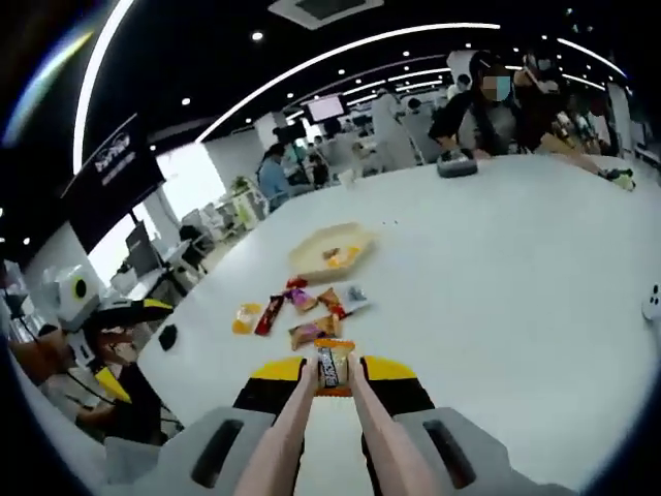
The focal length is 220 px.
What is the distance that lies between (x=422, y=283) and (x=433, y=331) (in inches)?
1.76

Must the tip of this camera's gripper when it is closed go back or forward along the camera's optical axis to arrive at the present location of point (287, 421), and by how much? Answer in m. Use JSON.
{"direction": "back", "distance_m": 0.075}

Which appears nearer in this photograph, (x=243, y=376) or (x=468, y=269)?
(x=243, y=376)

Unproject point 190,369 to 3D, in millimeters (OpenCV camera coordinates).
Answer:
(-134, 107, 151)

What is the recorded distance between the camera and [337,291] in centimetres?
18.9

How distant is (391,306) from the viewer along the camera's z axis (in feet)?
0.574

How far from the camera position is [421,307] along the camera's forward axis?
0.561ft

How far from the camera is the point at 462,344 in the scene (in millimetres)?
146

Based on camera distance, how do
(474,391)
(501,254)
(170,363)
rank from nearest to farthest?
(474,391), (170,363), (501,254)

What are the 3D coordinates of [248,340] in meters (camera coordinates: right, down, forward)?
(-0.074, 0.073, 0.168)

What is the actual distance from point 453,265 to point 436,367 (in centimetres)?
9.8

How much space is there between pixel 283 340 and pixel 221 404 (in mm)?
83

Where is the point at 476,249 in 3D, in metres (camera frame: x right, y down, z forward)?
(0.147, -0.006, 0.192)

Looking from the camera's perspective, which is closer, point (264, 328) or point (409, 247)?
point (264, 328)

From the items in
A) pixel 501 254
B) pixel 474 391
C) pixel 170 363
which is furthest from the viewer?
pixel 501 254

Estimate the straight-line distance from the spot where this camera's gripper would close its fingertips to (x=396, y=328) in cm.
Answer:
5.3

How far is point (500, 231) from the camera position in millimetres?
200

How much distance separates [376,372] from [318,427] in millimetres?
88

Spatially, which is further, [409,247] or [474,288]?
[409,247]

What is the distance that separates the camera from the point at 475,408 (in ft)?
0.367

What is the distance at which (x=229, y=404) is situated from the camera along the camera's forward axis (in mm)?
134

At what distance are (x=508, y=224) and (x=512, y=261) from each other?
59mm

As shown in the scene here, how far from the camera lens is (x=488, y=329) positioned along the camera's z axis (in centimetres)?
14.9

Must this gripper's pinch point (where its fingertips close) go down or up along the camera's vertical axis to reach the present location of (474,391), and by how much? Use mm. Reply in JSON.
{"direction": "down", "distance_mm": 51}

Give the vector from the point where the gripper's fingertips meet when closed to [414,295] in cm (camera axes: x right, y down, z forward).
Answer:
(5.8, -2.1, 5.1)

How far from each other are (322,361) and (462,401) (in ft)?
0.391

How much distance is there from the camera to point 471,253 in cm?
19.0
